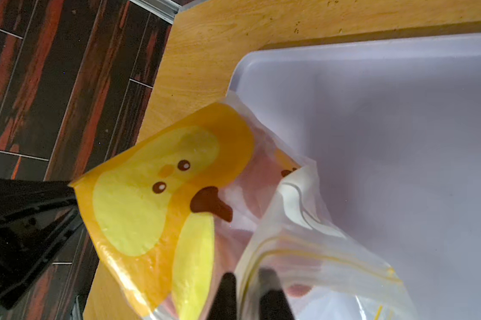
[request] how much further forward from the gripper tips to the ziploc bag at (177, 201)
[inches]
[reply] 2.0 inches
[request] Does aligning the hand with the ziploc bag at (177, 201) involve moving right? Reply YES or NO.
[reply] NO
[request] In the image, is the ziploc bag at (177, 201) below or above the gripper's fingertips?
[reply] above
